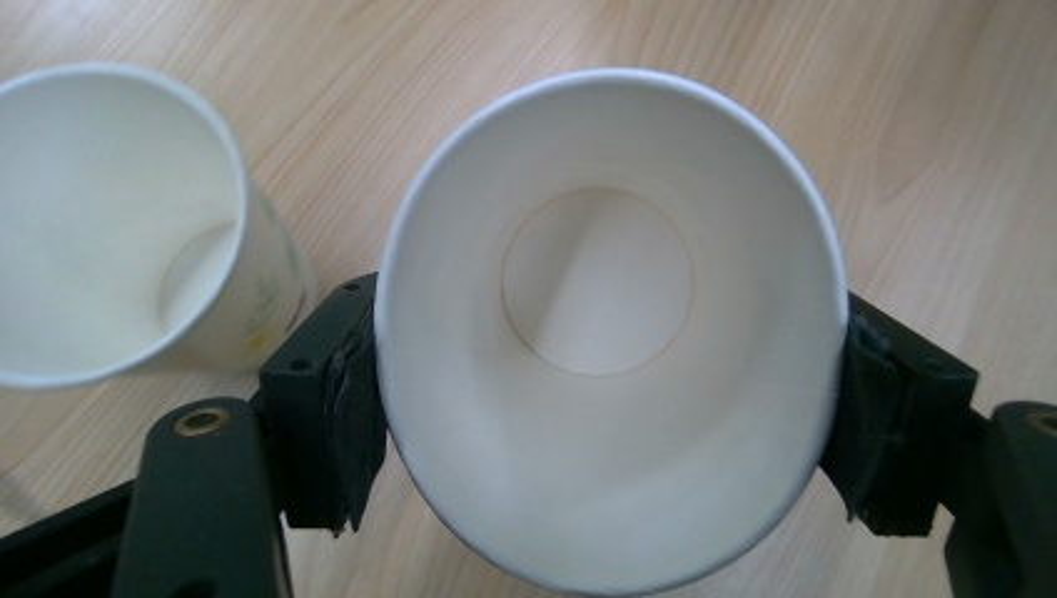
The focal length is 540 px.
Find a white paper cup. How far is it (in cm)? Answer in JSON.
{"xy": [155, 267], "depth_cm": 18.6}
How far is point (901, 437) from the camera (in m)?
0.070
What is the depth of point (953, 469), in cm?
6.9
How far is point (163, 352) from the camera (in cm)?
11.2
